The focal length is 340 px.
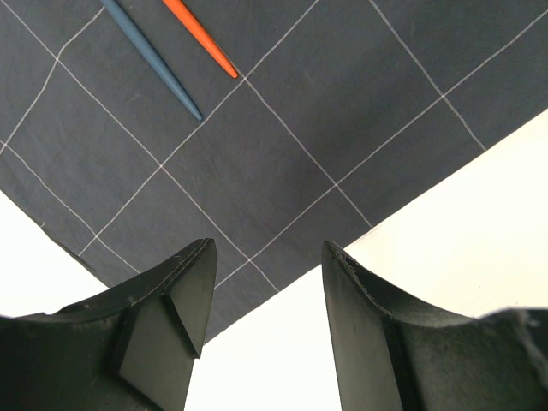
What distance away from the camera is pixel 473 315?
251 mm

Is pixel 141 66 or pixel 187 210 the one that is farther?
pixel 187 210

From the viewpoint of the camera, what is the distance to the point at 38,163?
0.26 meters

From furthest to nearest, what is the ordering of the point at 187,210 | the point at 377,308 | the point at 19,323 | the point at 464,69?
1. the point at 187,210
2. the point at 464,69
3. the point at 377,308
4. the point at 19,323

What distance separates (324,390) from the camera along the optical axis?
29.4 centimetres

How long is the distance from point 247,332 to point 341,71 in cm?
21.7

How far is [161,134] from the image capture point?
239 millimetres

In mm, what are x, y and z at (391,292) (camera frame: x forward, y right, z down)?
(86, 29, 22)

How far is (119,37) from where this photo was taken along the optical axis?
22.2cm

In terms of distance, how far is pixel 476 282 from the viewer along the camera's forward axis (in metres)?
0.24

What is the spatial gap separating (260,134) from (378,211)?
0.10 metres

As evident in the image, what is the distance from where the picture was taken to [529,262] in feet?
0.76

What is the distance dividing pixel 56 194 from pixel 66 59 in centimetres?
10.5

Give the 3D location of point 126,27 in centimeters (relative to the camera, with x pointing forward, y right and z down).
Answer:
(21.8, -10.0, -11.9)

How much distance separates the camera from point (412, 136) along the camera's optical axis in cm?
21.7

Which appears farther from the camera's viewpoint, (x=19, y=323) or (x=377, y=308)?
(x=377, y=308)

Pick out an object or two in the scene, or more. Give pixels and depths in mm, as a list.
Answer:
- large white tabletop [445, 223]: 232 mm

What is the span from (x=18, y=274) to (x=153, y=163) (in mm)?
184
